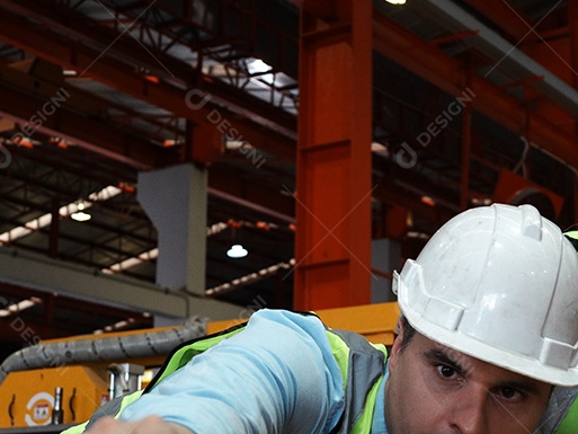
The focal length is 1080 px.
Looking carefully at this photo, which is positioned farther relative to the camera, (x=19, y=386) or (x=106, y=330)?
(x=106, y=330)

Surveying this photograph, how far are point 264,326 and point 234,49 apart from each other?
1279 cm

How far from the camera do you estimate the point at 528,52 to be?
12858 millimetres

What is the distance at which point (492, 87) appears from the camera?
11.0 meters

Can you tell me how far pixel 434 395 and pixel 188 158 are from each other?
13733 millimetres

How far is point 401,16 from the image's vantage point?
14914 millimetres

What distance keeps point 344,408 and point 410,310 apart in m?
0.23

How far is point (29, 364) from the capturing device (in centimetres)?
759

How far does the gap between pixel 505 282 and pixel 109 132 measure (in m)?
13.9

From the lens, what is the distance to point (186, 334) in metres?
6.92

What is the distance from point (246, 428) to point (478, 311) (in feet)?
2.00

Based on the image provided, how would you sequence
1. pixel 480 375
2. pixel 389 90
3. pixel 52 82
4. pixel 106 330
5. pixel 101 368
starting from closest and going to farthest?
pixel 480 375, pixel 101 368, pixel 52 82, pixel 389 90, pixel 106 330

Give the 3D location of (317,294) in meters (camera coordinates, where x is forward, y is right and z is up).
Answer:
(8.21, 0.22, -0.59)

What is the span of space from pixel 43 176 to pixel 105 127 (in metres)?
4.73

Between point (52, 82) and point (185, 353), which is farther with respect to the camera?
point (52, 82)

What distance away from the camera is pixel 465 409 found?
188 cm

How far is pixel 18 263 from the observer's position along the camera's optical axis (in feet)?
43.8

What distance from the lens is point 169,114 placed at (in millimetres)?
16920

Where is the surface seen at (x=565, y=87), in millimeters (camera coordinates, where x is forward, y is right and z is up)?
(10524, 2716, 1275)

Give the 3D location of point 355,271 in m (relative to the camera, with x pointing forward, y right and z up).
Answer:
(8.05, 0.50, -0.41)

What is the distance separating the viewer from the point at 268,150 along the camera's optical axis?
52.3ft

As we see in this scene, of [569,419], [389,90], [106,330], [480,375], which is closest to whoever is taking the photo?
[480,375]

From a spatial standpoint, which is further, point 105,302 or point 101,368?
point 105,302
